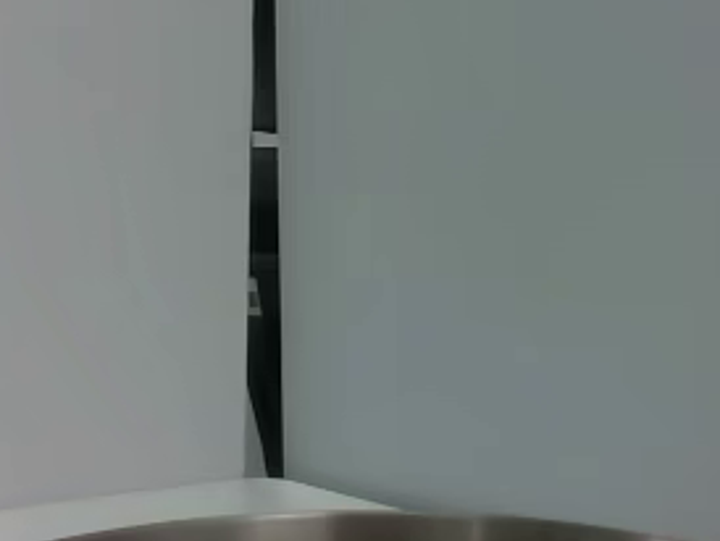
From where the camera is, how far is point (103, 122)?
0.960m

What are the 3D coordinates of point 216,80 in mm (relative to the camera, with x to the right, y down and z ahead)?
(-91, -121, 1005)

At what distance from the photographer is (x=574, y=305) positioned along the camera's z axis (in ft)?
2.696

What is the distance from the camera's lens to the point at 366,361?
964mm

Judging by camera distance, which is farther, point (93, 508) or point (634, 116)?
point (93, 508)

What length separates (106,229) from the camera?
968mm

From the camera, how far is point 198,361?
3.338 ft

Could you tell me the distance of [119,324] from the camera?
98.1 centimetres

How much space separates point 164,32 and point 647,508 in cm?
41.7

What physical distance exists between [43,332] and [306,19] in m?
0.251

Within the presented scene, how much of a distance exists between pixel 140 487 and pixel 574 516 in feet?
0.985

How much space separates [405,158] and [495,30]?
10.5cm

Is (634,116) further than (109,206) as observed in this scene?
No

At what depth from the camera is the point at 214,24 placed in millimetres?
999

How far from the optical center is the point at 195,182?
3.291ft

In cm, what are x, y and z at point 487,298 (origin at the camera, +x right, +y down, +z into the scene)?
(7.0, 1.5, 87.4)

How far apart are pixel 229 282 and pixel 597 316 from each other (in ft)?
0.976

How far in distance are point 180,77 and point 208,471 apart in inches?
9.99

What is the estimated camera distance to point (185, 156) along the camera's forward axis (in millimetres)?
996

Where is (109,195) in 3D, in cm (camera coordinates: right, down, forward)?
(-15.3, -4.6, 96.7)
